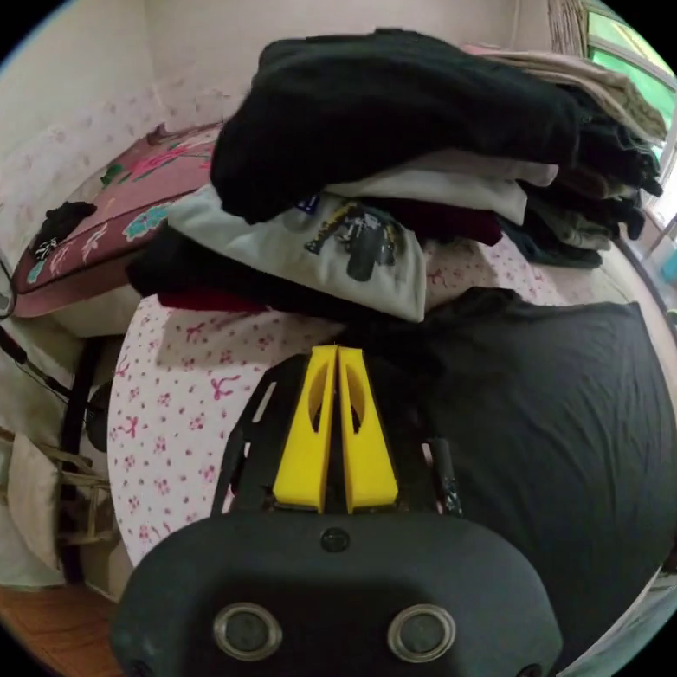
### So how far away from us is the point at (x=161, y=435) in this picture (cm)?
19.5 centimeters.

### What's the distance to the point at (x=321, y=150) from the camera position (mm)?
104 millimeters.

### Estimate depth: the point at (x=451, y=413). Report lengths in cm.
20.6 centimeters.

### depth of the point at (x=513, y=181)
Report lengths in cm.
18.6 centimeters.

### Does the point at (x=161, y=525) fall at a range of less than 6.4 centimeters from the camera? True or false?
False.

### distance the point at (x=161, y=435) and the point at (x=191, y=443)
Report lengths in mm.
39 millimeters.

